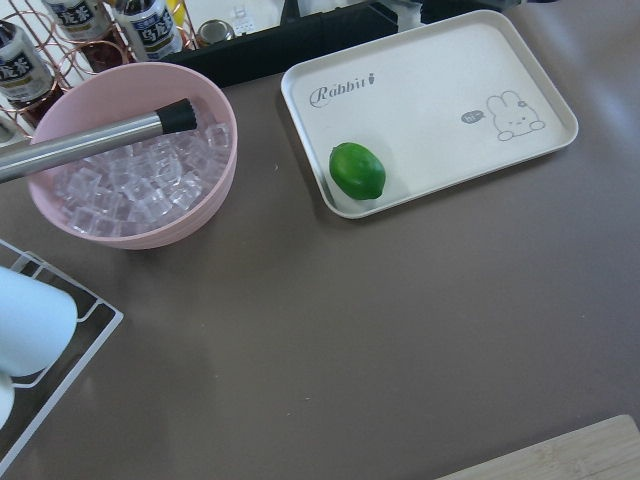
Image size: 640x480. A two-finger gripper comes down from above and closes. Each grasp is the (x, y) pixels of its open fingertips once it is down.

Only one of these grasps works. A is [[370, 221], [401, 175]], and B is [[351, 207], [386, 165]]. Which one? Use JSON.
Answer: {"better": "B", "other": "slips"}

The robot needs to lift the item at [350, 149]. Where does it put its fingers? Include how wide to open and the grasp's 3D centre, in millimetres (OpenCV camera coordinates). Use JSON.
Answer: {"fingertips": [[323, 161], [392, 190]], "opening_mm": 84, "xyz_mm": [40, -74, 509]}

